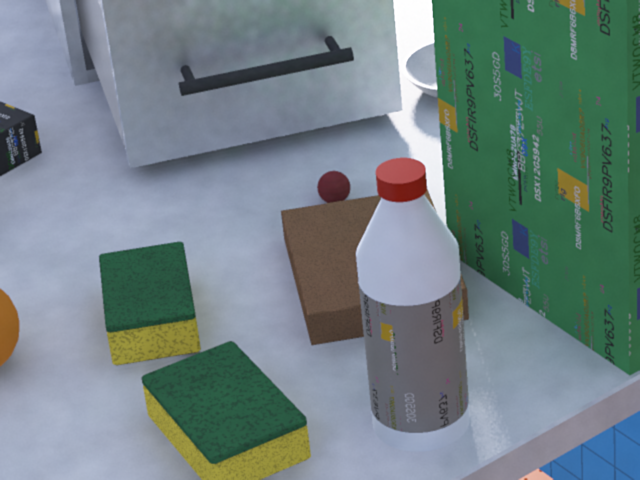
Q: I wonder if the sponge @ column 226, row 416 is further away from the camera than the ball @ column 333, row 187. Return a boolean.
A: False
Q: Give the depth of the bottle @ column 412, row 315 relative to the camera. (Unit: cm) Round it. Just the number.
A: 116
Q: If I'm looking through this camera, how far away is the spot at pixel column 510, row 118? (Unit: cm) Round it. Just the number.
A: 126
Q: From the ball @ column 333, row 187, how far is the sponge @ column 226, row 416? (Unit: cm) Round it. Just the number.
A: 30
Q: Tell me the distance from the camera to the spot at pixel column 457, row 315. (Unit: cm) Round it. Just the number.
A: 118
